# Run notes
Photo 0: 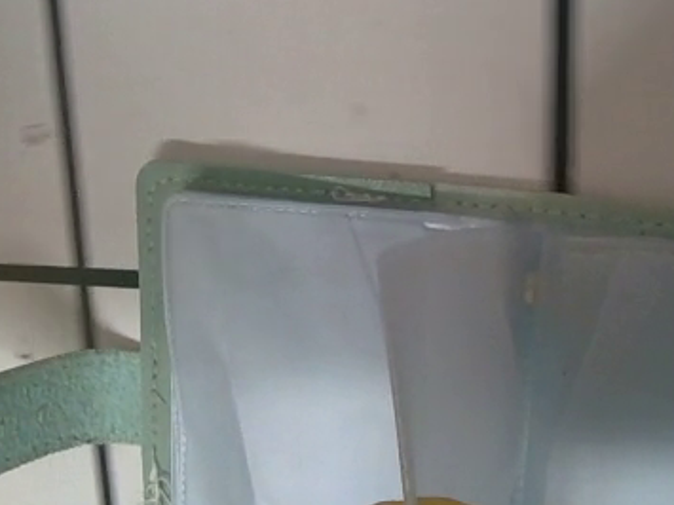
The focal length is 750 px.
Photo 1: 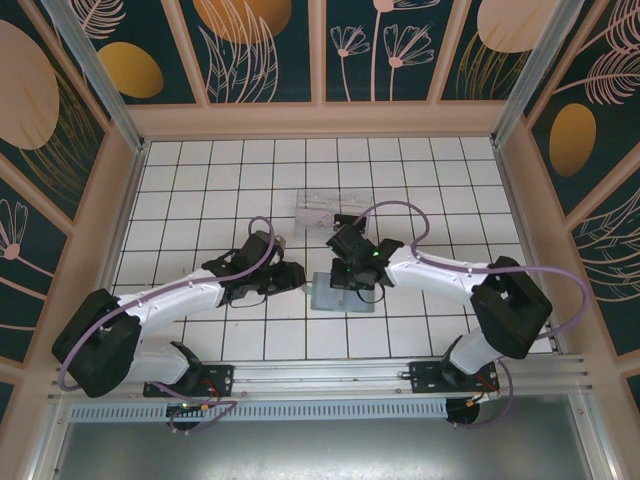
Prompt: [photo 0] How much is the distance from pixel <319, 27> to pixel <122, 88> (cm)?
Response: 4.4 centimetres

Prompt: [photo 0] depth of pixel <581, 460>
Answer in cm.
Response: 12.6 centimetres

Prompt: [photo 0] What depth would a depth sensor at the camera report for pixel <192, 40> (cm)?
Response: 14.4 centimetres

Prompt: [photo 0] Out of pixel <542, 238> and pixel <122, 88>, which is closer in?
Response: pixel <542, 238>

